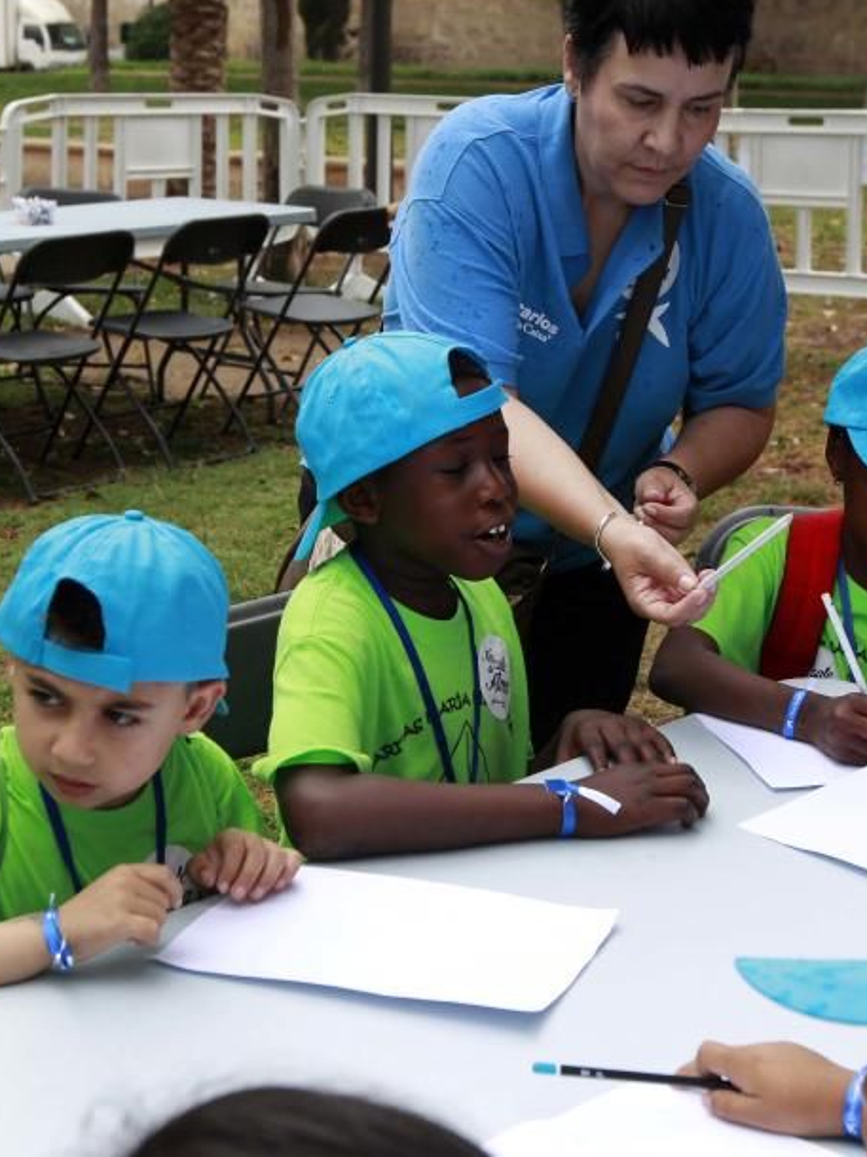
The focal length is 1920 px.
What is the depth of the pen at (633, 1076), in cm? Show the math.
Edges: (532, 1069), (731, 1083)
Real span across the line of sight ≈ 17.0 cm
Apparent span = √((731 - 532)² + (1083 - 1069)²) = 199 px
Distance = focal length × real span / apparent span = 1920 × 17.0 / 199 = 164.0 cm
